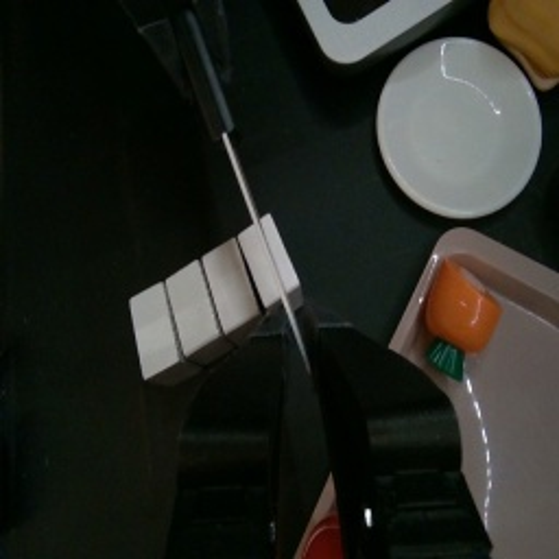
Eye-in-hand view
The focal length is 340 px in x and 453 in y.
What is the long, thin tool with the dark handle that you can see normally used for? Cutting or slicing food.
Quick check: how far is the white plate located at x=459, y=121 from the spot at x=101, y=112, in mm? 276 mm
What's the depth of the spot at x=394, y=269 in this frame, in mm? 211 mm
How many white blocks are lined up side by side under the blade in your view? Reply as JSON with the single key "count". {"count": 4}
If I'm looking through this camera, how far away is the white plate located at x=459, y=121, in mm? 227 mm
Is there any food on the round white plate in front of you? No, it's empty.
